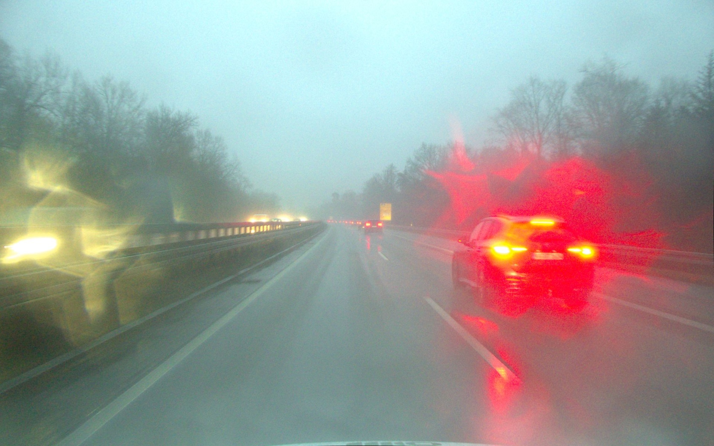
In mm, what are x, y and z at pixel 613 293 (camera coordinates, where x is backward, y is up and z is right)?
(-8910, -1052, 3716)

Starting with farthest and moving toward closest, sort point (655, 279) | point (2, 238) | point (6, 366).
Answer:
point (655, 279) > point (2, 238) > point (6, 366)

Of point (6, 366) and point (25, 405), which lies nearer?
point (25, 405)

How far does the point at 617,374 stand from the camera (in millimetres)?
6101

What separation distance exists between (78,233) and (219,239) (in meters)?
10.5

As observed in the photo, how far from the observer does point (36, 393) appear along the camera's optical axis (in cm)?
523

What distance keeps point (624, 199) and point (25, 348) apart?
25.8ft

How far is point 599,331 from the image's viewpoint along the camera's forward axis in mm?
8773

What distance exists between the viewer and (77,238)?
8215mm

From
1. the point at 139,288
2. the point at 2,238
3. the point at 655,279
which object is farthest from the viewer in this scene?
the point at 139,288

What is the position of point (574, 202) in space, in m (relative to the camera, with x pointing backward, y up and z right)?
(-8.98, 0.24, 3.17)

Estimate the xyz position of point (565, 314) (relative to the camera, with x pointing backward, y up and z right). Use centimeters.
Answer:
(-882, -134, 297)

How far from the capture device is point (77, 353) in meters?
6.47

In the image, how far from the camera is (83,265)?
8081mm

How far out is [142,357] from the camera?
6.81 m

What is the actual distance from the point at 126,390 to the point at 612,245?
694 cm

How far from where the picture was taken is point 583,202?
8.96m

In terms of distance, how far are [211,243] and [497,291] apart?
10741 mm

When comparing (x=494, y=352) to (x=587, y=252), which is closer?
(x=494, y=352)

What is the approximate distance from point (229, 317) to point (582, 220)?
5597mm

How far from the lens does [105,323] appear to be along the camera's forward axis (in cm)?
778

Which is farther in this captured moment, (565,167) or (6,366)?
(565,167)

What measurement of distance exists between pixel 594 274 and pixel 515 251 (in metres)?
1.22
